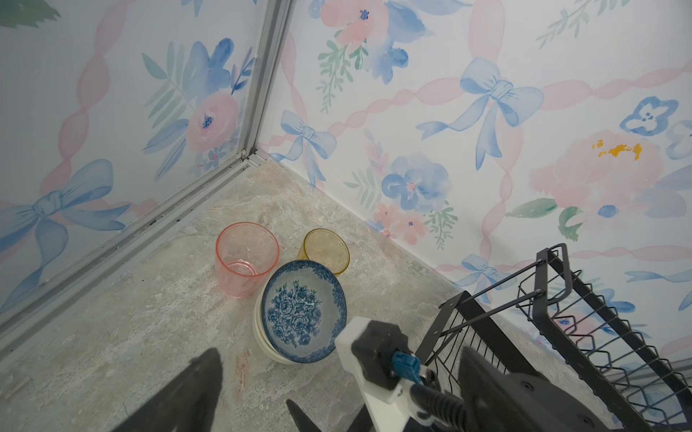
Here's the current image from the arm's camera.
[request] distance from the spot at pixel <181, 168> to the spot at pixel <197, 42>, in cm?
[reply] 21.1 cm
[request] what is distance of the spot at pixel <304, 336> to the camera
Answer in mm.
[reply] 329 mm
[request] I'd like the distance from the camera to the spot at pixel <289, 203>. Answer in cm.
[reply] 54.3 cm
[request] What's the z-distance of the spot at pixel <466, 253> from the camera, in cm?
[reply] 62.5 cm
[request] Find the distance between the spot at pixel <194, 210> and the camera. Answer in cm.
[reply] 43.3 cm
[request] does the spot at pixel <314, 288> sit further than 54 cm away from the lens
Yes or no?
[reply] no
